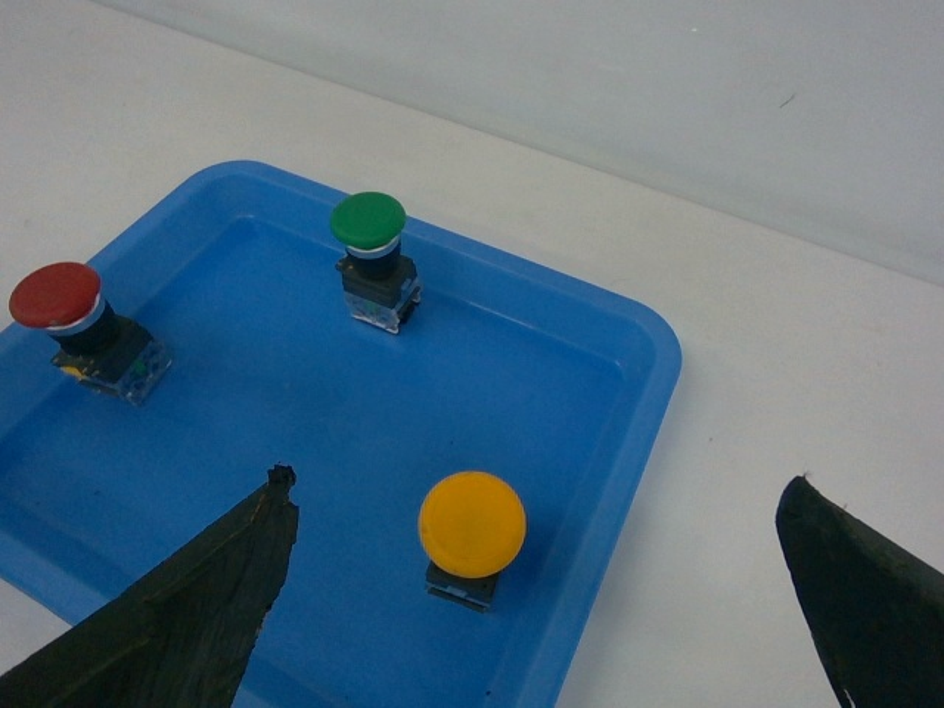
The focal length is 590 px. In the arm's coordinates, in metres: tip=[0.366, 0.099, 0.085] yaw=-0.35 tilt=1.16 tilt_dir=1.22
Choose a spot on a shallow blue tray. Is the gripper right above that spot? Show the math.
Shallow blue tray: at (649, 370)
Going straight down, the gripper lands at: (498, 668)
Gap right in the picture: about 0.075 m
Gap up in the picture: about 0.133 m
Picture right, in the arm's axes = (cos(yaw), sin(yaw)) = (cos(-0.35), sin(-0.35)) = (0.939, -0.343)
Picture up, in the arm's axes = (-sin(yaw), cos(yaw)) = (0.343, 0.939)
Move = gap right * picture right + gap up * picture up = 0.075 * (0.939, -0.343) + 0.133 * (0.343, 0.939) = (0.116, 0.099) m
Goal = tip + move = (0.366, 0.099) + (0.116, 0.099) = (0.482, 0.198) m
Length of the move = sqrt(0.116^2 + 0.099^2) = 0.153 m
Lined up (within 0.02 m)? 0.153 >= 0.02, so no
